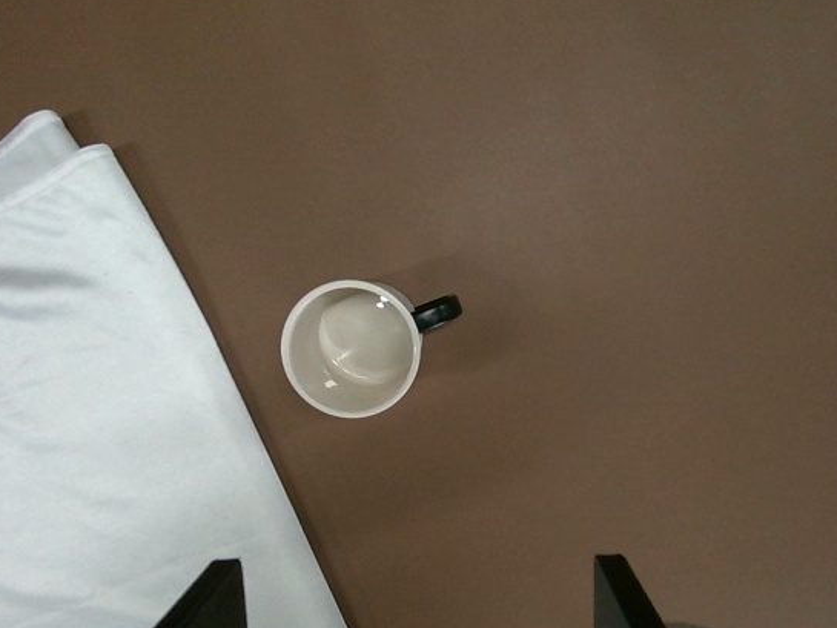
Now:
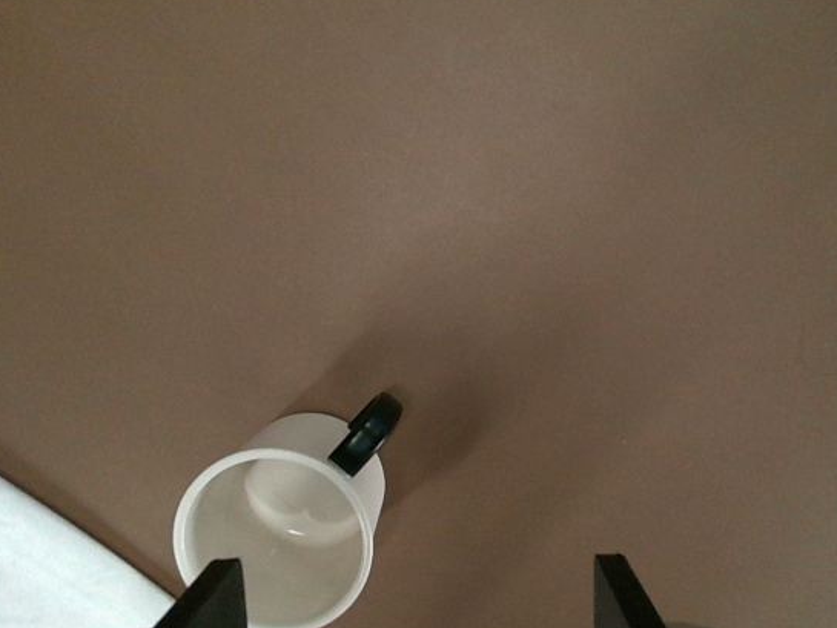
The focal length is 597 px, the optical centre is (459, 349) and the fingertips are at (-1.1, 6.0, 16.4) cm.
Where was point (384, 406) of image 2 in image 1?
[455, 301]
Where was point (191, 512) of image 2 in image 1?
[299, 314]
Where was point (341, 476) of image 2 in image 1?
[416, 327]
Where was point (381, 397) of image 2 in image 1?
[451, 297]
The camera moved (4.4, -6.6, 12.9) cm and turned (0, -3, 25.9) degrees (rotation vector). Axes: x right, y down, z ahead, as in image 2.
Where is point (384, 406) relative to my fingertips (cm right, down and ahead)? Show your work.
Same point in image 1: (455, 301)
Lens distortion: small
Corrected for the turn = (455, 301) rotated by (0, 3, -25.9) degrees = (465, 301)
Disparity in y = 301 − 406 = -105 px
Pixels from centre = 301 − 349 = -48 px
Depth = (focal length × move down − pixels from centre × move ahead) ÷ disparity = (597 × (-6.6) − (-48) × 12.9) ÷ (-105) = (-3940.2 − (-619.2)) ÷ (-105) = -3321 ÷ (-105) = 31.6 cm
Right of the camera = (x − centre x) × depth ÷ focal length = (384 − 459) × 31.6 ÷ 597 = -4.0 cm
Down from the camera = (y − centre y) × depth ÷ focal length = (406 − 349) × 31.6 ÷ 597 = 3.0 cm
From the fingertips = (right, down, depth) − fingertips = (-4.0, 3.0, 31.6) − (-1.1, 6.0, 16.4) = (-2.9, -3.0, 15.2) cm
Between the fingers? no
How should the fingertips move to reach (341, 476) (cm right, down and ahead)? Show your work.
Same point in image 1: (416, 327)
Lens distortion: small
Corrected for the turn = (416, 327) rotated by (0, 3, -25.9) degrees = (441, 341)
Disparity in y = 341 − 476 = -135 px
Pixels from centre = 341 − 349 = -8 px
Depth = (focal length × move down − pixels from centre × move ahead) ÷ disparity = (597 × (-6.6) − (-8) × 12.9) ÷ (-135) = (-3940.2 − (-103.2)) ÷ (-135) = -3837 ÷ (-135) = 28.4 cm
Right of the camera = (x − centre x) × depth ÷ focal length = (341 − 459) × 28.4 ÷ 597 = -5.6 cm
Down from the camera = (y − centre y) × depth ÷ focal length = (476 − 349) × 28.4 ÷ 597 = 6.0 cm
From the fingertips = (right, down, depth) − fingertips = (-5.6, 6.0, 28.4) − (-1.1, 6.0, 16.4) = (-4.5, 0.0, 12.0) cm
Between the fingers? no
